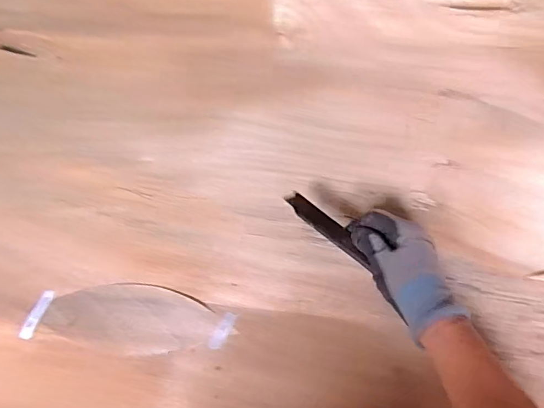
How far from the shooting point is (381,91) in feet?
2.181

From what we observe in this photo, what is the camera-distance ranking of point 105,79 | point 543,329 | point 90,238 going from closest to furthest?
point 543,329 → point 90,238 → point 105,79

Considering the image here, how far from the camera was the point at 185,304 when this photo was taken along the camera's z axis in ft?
1.680

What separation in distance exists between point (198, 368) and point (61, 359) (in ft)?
0.477

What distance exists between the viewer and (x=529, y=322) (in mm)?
442

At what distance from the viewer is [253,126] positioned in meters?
0.662

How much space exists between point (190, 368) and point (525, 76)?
0.626 m

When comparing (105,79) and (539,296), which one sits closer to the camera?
(539,296)

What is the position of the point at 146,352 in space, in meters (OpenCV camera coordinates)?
(-0.132, 0.161, 0.485)

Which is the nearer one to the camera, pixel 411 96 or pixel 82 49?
pixel 411 96

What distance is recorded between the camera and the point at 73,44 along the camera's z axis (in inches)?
28.28

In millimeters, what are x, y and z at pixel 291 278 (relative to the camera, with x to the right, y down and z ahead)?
(25, 89, 514)

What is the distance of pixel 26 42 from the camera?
0.910 meters

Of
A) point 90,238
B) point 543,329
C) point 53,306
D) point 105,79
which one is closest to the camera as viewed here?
point 543,329

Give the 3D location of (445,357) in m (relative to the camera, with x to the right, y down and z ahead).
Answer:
(0.145, 0.128, 0.341)

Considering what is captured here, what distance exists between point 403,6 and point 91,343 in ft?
2.228

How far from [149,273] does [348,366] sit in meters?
0.258

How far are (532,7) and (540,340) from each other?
1.813 ft

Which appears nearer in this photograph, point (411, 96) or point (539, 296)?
point (539, 296)

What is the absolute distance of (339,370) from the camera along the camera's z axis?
457mm

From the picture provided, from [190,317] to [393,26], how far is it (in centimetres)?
56.3

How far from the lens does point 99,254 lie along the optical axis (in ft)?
1.886

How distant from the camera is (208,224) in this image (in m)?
0.572
